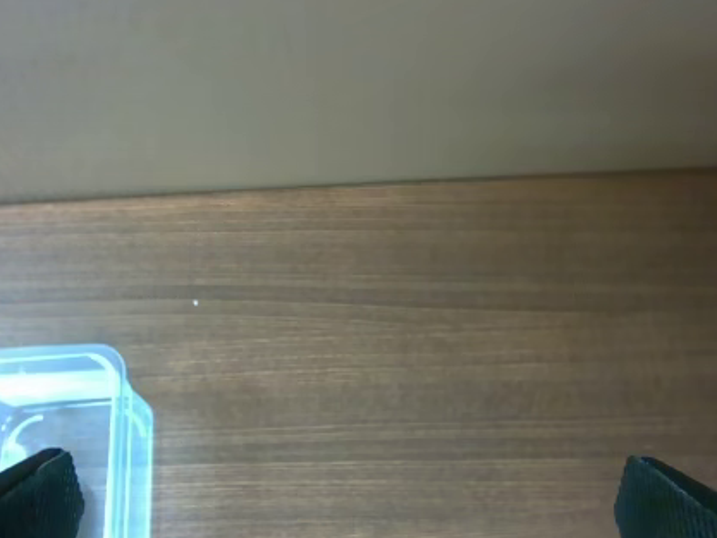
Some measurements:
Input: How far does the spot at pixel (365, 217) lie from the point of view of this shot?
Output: I'd estimate 49.9 centimetres.
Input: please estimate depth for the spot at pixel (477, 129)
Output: The camera is 46.0 centimetres from the spot at pixel (477, 129).
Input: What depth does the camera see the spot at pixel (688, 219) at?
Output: Close to 51.7 centimetres.
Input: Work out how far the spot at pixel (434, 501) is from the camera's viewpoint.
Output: Somewhere near 39.8 centimetres.
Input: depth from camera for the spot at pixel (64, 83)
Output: That's 37.5 centimetres.
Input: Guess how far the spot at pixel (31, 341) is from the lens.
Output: Around 43.3 centimetres.
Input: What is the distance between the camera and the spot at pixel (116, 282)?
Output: I'd estimate 45.9 centimetres.
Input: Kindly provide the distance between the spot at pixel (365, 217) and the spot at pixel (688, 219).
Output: approx 29.8 centimetres
